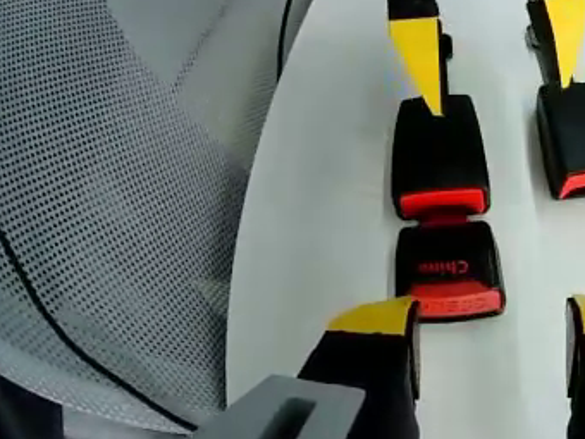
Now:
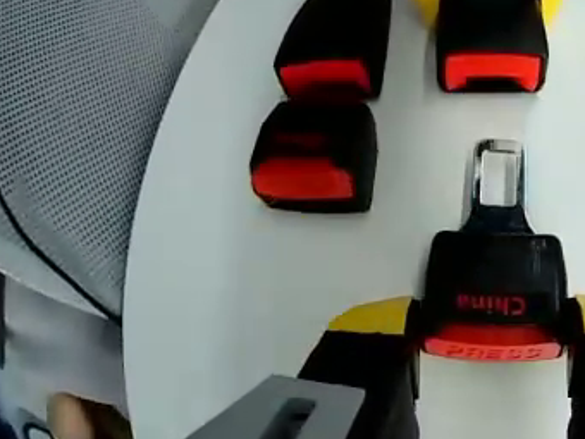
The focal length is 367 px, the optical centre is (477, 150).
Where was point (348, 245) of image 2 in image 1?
[484, 344]
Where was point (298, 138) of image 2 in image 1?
[441, 266]
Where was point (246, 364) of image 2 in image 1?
out of view
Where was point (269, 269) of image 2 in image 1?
hidden
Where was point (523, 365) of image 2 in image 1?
out of view
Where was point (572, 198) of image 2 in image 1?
out of view
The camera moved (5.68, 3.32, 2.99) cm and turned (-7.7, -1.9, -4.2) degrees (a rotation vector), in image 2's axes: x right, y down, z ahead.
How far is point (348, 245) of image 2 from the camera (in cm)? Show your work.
Match in image 1: (484, 344)
Lens distortion: too large to triangulate
Depth ≈ 14.3 cm
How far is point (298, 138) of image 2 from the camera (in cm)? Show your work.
Match in image 1: (441, 266)
Lens distortion: too large to triangulate
Depth ≈ 13.3 cm
